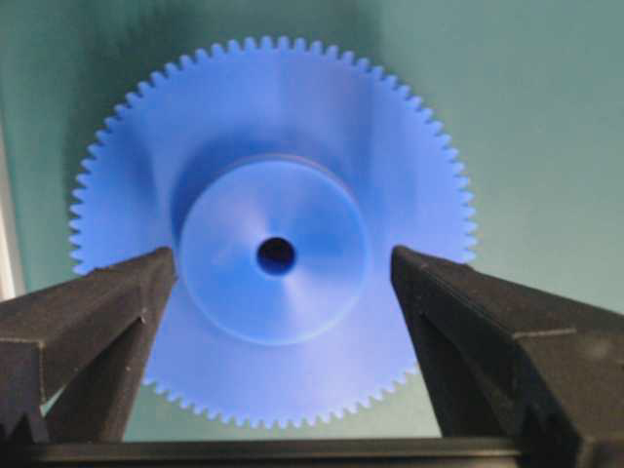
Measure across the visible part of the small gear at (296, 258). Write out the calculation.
True span ≈ 13.4 cm
Edge pixels: (173, 63), (381, 392)
Apparent span = √((381 - 173)² + (392 - 63)²) = 389 px
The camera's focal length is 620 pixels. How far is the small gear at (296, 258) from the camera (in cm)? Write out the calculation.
Distance = focal length × true span / apparent span = 620 × 13.4 / 389 = 21.4 cm
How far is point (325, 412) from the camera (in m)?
0.225
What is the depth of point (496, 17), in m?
0.207
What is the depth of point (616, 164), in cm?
22.1
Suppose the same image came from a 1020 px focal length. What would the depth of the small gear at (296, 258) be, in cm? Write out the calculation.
Distance = focal length × true span / apparent span = 1020 × 13.4 / 389 = 35.1 cm
